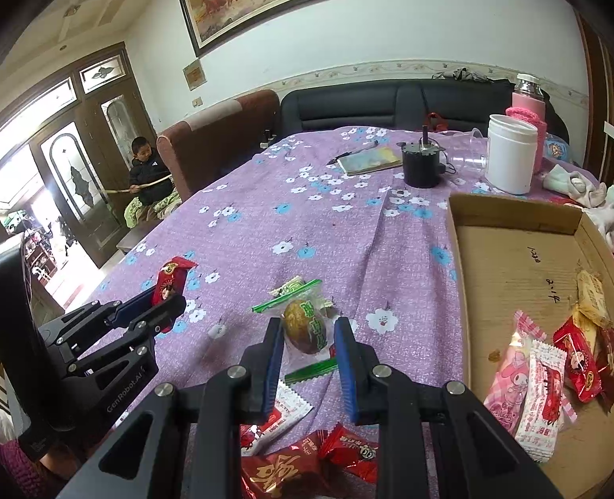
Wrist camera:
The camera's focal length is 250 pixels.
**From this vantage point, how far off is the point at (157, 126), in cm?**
256.3 centimeters

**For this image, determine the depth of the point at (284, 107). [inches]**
59.2 inches

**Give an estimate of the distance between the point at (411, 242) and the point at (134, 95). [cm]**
366.8 centimeters

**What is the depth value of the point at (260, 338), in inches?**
7.9 inches

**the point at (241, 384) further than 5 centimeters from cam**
Yes

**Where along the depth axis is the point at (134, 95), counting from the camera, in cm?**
212.7 centimeters

